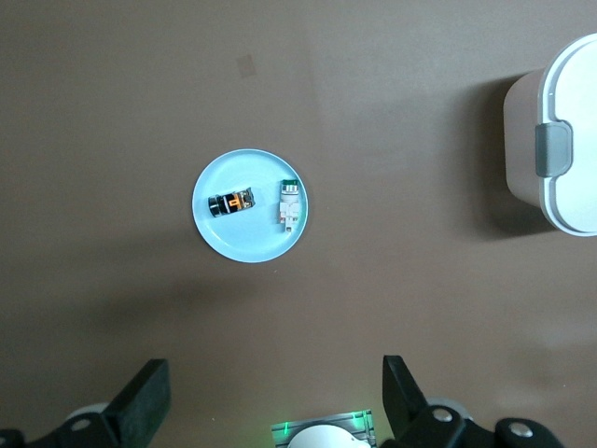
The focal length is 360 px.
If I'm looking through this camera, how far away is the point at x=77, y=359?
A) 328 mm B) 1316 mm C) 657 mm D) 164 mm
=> C
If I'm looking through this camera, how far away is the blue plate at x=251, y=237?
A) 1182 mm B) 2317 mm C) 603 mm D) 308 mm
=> C
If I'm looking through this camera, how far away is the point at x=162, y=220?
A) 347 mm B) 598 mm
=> B
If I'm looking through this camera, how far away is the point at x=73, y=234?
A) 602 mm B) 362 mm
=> A
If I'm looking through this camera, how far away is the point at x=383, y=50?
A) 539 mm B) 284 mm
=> A
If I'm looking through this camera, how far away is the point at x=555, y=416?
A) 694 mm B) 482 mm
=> A
